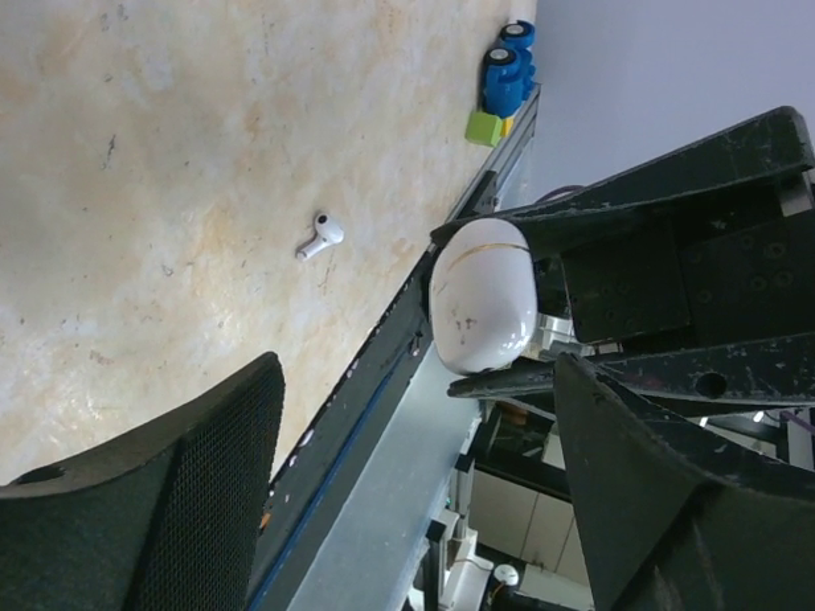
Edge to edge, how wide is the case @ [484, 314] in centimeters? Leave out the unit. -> 3.2
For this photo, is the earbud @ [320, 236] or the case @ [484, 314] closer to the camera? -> case
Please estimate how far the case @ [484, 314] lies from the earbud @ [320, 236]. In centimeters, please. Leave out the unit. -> 16.8
